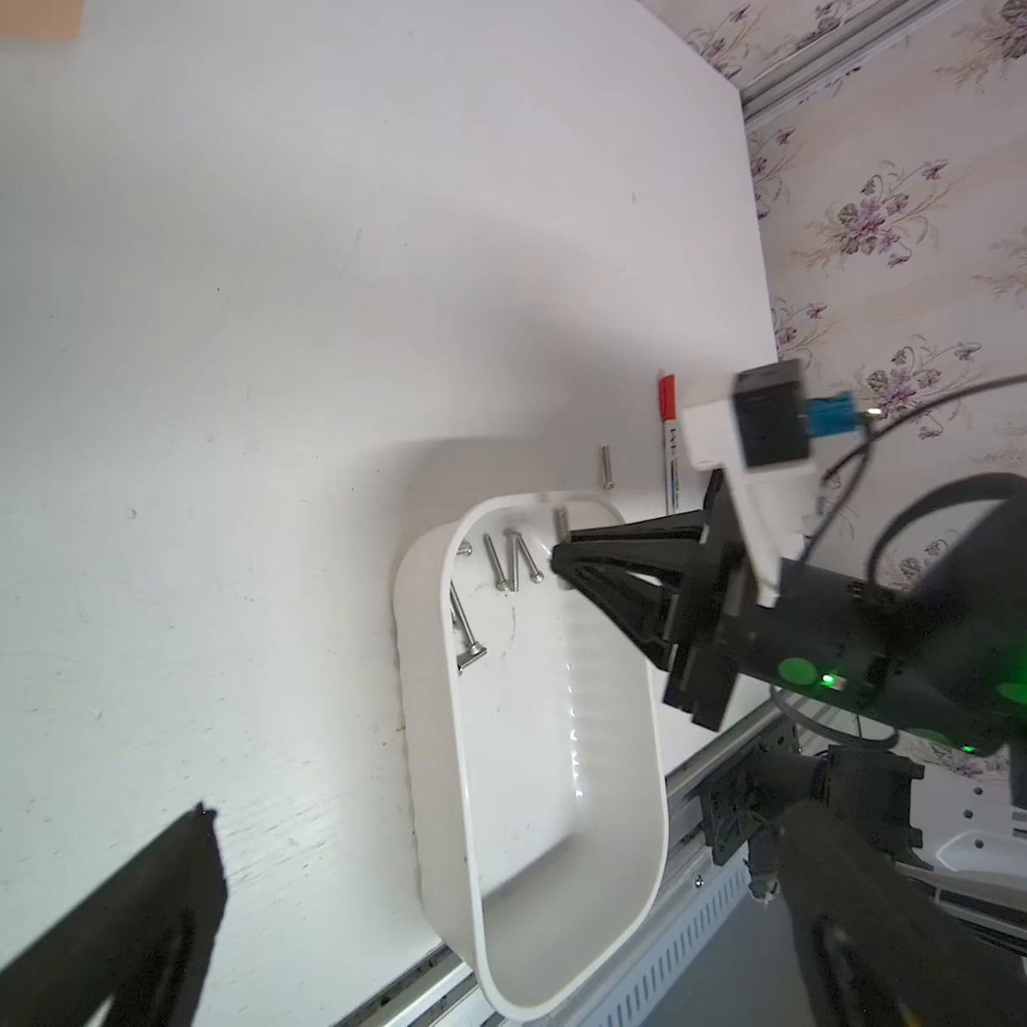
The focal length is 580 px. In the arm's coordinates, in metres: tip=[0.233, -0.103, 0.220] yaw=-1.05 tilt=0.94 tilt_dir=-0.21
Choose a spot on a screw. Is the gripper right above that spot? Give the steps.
Screw: pixel (513, 532)
Where the gripper would land: (180, 698)
Gap right in the image ≈ 0.192 m
Gap up in the image ≈ 0.084 m
Image right, in the arm's axes = (cos(yaw), sin(yaw)) = (cos(-1.05), sin(-1.05)) = (0.498, -0.867)
Image up, in the arm's axes = (-sin(yaw), cos(yaw)) = (0.867, 0.498)
Move = gap right × image right + gap up × image up = 0.192 × (0.498, -0.867) + 0.084 × (0.867, 0.498) = (0.168, -0.125) m
Target = tip + move = (0.233, -0.103) + (0.168, -0.125) = (0.401, -0.228) m
Distance to move = √(0.168² + (-0.125)²) = 0.209 m
Lined up (within 0.02 m)? 0.209 ≥ 0.02, so no
